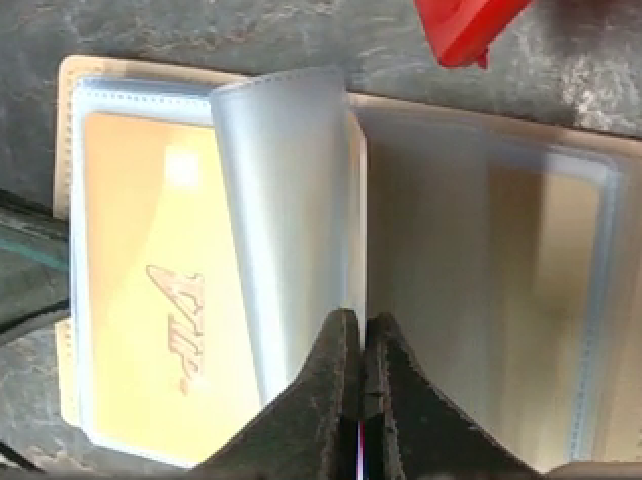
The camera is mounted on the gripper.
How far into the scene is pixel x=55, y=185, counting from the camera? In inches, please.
9.0 in.
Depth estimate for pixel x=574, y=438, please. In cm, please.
15.4 cm.
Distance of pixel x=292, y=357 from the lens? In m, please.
0.173 m.
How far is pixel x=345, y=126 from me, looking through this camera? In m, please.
0.169 m.
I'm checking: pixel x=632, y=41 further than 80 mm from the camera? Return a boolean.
True
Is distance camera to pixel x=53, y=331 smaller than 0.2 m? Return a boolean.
False
